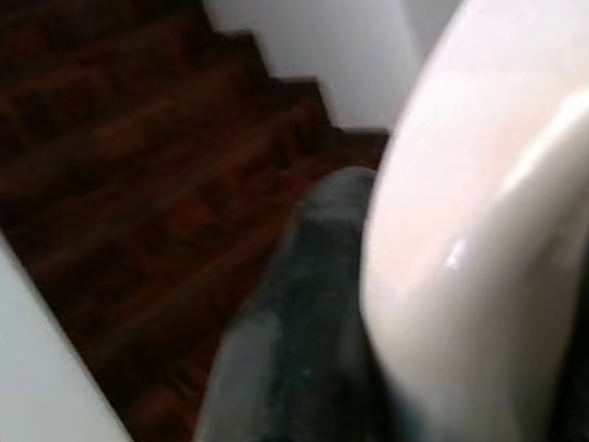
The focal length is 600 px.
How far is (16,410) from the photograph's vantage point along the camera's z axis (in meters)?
0.912

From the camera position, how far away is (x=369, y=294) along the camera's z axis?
0.061m

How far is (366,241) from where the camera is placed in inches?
2.55

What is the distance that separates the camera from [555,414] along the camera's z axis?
0.061 meters

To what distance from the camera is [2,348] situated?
2.938 feet

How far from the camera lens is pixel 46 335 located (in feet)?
3.002

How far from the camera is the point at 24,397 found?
91.4 cm
